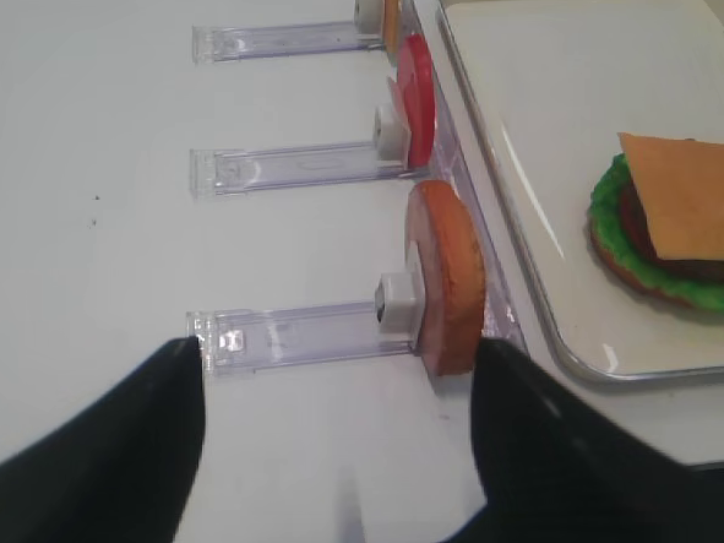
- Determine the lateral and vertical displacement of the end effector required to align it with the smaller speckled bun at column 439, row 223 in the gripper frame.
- right by 4.6 cm and down by 2.5 cm
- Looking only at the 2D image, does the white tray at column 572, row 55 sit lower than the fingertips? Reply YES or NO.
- NO
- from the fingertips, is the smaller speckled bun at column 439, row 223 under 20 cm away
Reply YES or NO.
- YES
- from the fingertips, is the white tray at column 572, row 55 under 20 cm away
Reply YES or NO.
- NO
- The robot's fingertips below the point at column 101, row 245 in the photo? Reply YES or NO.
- YES
